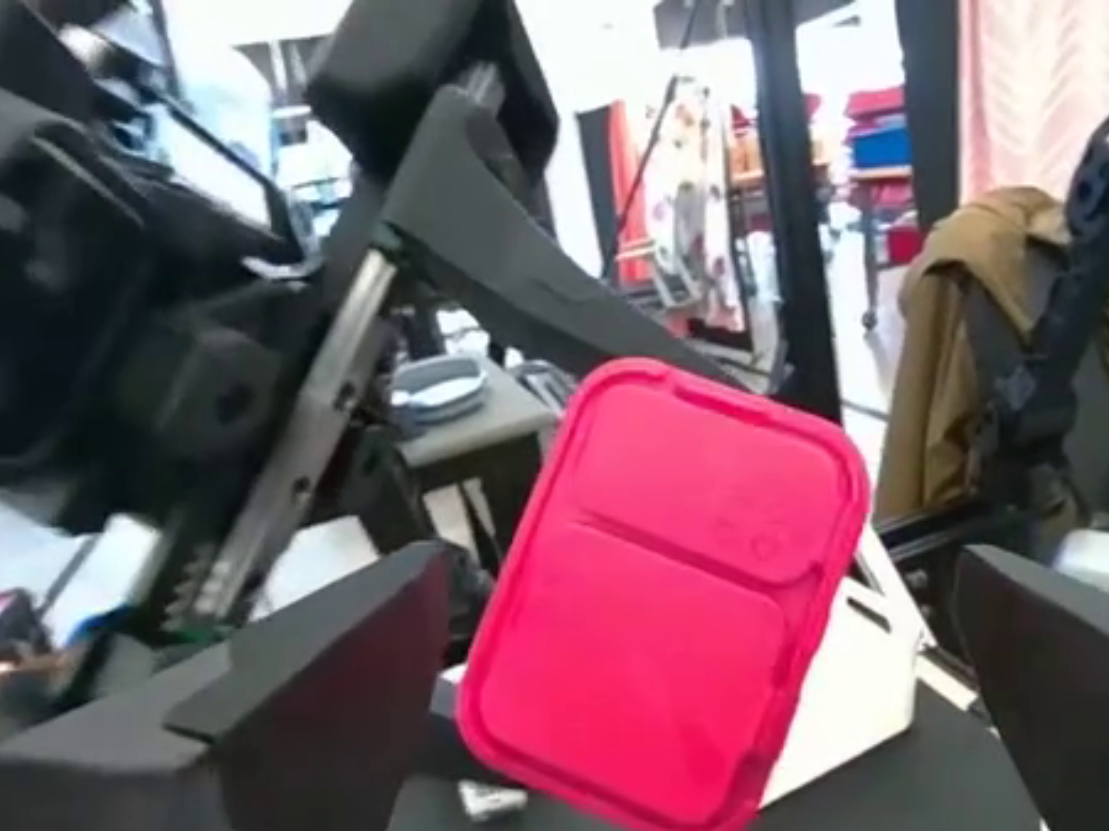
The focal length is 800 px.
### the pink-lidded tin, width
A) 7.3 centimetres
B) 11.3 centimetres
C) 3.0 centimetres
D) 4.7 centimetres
D) 4.7 centimetres

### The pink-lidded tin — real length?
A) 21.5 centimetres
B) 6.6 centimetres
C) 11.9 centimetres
B) 6.6 centimetres

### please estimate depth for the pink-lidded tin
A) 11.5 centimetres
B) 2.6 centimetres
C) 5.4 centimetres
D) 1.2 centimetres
A) 11.5 centimetres

